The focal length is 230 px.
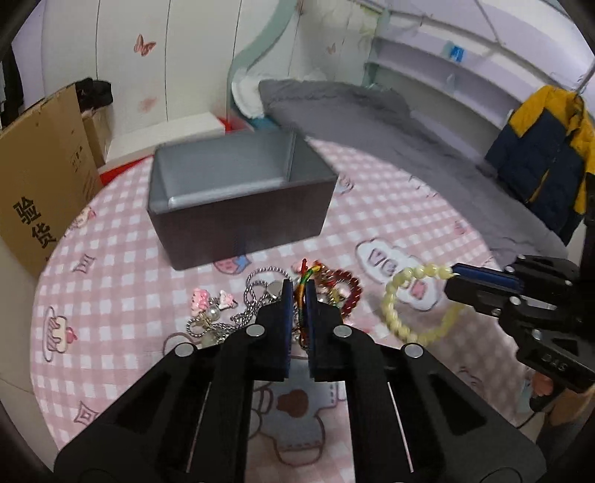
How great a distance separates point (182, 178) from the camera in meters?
0.208

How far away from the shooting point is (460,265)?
0.124 m

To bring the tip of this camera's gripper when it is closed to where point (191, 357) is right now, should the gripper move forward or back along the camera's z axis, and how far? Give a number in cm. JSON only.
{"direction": "back", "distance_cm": 6.9}

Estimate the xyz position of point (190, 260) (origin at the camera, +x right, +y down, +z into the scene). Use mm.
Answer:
(-86, 25, 167)

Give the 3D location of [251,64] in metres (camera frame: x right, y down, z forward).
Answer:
(-0.279, -0.968, 1.074)

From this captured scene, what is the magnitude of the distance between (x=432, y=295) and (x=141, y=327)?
25.4cm

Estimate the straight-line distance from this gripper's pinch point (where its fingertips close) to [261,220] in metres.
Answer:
0.063

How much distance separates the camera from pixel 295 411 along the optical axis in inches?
4.47

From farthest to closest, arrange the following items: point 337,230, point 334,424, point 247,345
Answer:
point 337,230
point 334,424
point 247,345

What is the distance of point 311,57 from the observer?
124.2cm

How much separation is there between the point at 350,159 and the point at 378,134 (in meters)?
0.738

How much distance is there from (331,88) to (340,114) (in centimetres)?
29.3

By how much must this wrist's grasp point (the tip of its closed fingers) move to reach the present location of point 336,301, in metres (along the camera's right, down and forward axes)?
(0.028, 0.019, 0.034)

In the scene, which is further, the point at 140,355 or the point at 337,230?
the point at 337,230

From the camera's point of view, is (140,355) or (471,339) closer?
(140,355)

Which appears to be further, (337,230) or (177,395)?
(337,230)

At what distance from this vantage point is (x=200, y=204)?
13.3 centimetres

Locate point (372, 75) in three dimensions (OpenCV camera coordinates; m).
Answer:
(0.626, -1.308, 1.561)

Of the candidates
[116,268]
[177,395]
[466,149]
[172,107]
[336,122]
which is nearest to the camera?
[177,395]

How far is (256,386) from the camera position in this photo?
0.400ft

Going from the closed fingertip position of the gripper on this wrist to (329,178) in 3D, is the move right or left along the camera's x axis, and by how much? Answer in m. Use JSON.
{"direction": "right", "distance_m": 0.023}

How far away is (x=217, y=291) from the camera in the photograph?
16.5 centimetres

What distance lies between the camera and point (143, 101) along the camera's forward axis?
0.888m

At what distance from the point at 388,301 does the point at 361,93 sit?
144.1 centimetres

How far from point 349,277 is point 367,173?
190 mm

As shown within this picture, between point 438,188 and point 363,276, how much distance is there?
0.727 metres

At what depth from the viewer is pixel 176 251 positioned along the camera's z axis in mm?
153
